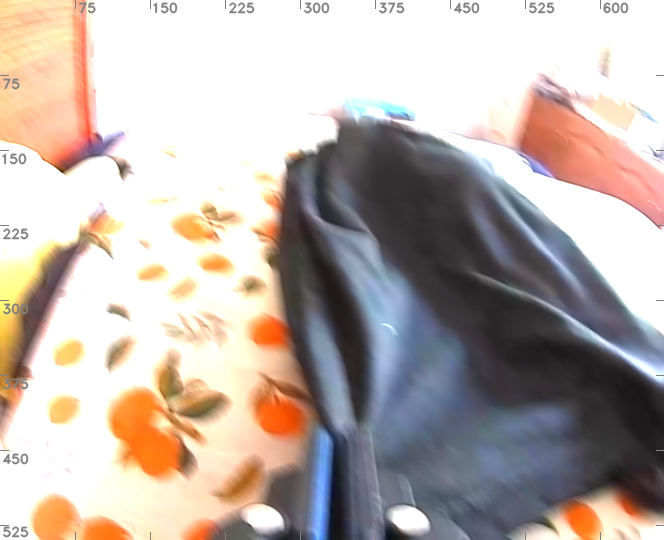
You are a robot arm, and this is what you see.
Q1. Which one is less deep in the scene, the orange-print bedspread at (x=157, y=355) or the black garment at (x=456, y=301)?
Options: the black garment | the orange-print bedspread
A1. the orange-print bedspread

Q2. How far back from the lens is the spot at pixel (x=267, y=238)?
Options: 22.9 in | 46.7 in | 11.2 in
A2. 11.2 in

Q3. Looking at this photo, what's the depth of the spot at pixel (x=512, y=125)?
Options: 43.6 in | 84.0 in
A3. 84.0 in

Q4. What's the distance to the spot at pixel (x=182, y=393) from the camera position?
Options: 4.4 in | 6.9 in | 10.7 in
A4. 6.9 in

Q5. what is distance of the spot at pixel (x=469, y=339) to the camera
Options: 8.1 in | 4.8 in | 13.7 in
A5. 8.1 in

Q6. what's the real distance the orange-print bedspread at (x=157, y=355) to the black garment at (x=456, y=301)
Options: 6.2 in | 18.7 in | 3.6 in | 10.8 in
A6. 6.2 in

